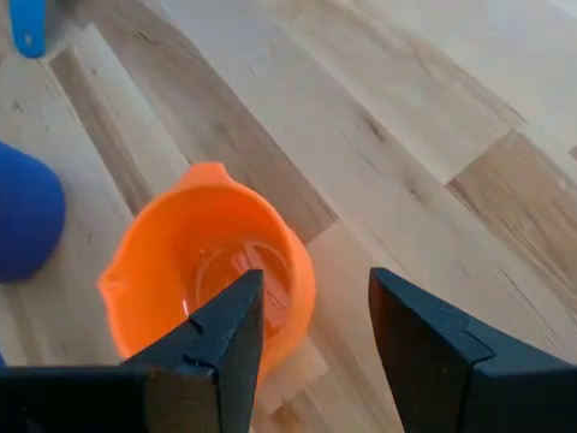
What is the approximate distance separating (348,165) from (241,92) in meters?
0.078

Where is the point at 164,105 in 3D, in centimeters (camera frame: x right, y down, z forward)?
(-7.5, -6.7, 23.3)

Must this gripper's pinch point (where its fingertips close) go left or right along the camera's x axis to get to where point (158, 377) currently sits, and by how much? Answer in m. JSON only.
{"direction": "left", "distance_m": 0.021}

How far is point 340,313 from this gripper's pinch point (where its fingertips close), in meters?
0.067

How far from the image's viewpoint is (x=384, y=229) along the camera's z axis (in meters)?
0.174

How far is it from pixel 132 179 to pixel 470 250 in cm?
18.2

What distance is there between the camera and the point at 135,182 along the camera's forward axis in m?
0.225

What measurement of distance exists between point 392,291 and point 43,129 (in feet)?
0.882

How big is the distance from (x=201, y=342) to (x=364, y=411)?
0.395ft

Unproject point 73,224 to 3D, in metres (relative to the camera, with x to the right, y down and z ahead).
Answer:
(-0.130, 0.005, 0.232)

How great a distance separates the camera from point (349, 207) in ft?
0.596

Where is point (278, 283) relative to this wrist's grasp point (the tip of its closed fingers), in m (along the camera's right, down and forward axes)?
(-0.014, 0.012, 0.073)

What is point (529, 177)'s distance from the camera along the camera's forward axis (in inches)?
6.34

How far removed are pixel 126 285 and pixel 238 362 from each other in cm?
10.5

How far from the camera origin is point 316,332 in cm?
17.2

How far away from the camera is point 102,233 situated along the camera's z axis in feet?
0.732

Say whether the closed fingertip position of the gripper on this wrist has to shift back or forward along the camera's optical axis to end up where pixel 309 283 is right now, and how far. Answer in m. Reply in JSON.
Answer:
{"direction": "forward", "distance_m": 0.048}

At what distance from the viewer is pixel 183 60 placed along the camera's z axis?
23.7 cm

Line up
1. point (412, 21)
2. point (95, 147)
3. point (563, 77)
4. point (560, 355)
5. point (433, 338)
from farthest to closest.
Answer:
point (95, 147), point (412, 21), point (563, 77), point (560, 355), point (433, 338)

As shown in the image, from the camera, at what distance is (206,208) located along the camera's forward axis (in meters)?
0.163

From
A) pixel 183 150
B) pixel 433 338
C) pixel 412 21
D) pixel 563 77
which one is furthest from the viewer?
pixel 183 150

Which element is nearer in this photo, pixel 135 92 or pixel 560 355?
pixel 560 355

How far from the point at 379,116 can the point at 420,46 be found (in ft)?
0.133

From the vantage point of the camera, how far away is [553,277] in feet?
0.491

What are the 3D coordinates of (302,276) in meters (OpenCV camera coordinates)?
(0.005, 0.022, 0.143)

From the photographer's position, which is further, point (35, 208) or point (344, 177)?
point (35, 208)

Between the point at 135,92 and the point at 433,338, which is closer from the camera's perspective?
the point at 433,338
